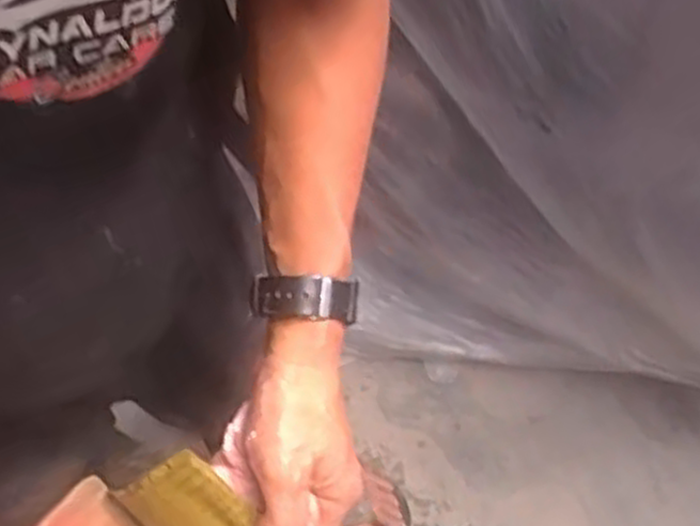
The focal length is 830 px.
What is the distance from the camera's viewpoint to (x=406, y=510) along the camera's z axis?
49.37 inches

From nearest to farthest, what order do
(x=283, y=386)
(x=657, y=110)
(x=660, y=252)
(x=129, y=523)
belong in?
1. (x=283, y=386)
2. (x=129, y=523)
3. (x=657, y=110)
4. (x=660, y=252)

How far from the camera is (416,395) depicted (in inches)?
52.17

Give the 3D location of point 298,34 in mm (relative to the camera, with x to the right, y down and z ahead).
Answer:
(-24, -111, 431)

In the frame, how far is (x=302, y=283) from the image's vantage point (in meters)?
0.444

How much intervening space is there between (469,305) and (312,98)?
0.823m

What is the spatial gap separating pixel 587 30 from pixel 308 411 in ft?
1.593

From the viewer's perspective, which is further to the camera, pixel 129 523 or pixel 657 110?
pixel 657 110

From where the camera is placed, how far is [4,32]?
0.889ft

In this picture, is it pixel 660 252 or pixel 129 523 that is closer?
pixel 129 523

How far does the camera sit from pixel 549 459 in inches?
51.00

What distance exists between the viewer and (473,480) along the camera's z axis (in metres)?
1.279

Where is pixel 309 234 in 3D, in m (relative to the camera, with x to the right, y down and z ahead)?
(-0.021, -0.013, 0.444)

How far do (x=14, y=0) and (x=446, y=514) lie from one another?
1.125m

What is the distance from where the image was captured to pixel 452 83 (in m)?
0.880

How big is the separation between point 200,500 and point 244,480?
0.026 m

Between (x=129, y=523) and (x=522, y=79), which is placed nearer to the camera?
(x=129, y=523)

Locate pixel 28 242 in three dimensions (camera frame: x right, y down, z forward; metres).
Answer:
(-0.132, -0.007, 0.355)

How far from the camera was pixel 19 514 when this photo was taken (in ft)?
2.409

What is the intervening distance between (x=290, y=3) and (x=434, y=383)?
0.979 metres

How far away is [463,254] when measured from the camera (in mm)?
1111

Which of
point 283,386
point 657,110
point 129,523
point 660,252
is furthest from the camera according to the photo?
point 660,252

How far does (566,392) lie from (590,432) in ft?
0.245
